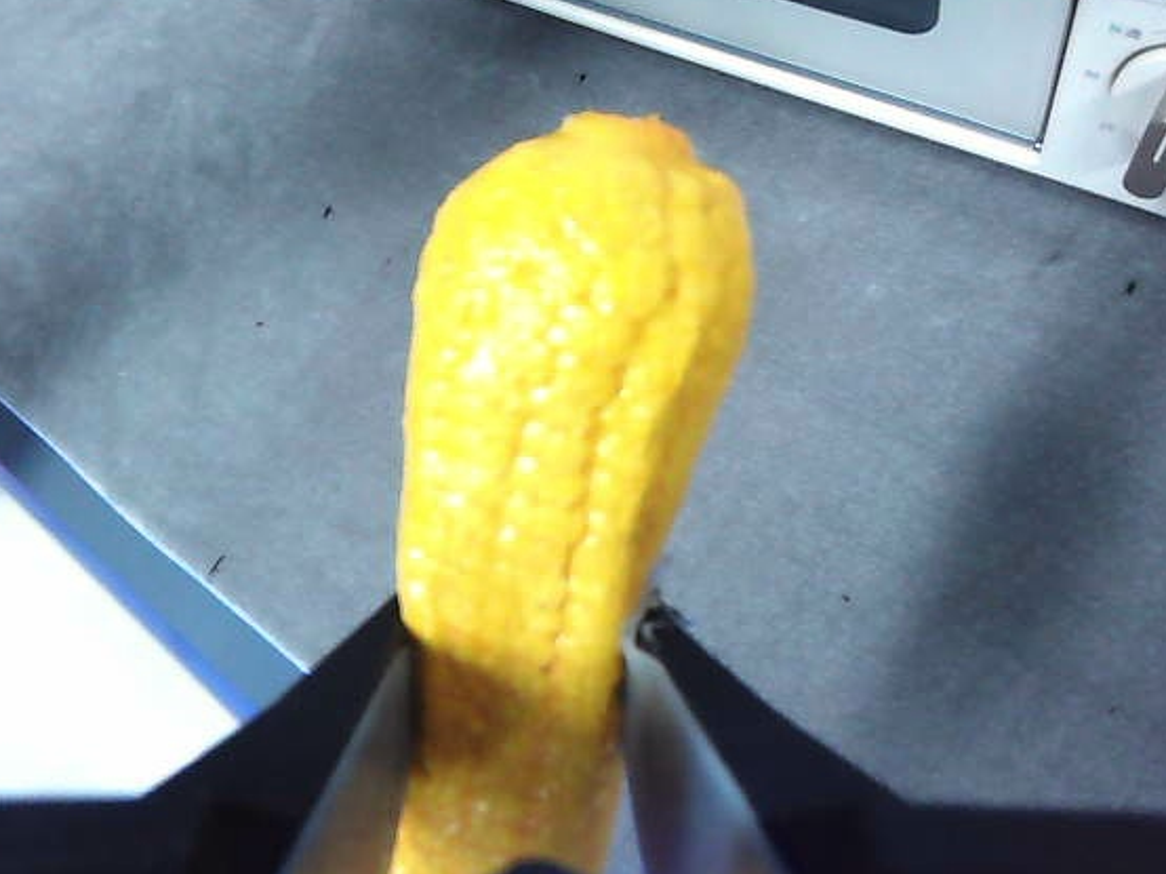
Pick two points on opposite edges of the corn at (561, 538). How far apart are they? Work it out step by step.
True size ≈ 8.9 cm
Endpoints: (534, 856), (599, 115)
Apparent size = √((599 - 534)² + (856 - 115)²) = 744 px
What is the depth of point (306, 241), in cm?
41.0
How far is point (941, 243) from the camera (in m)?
0.321
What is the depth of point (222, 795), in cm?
7.8
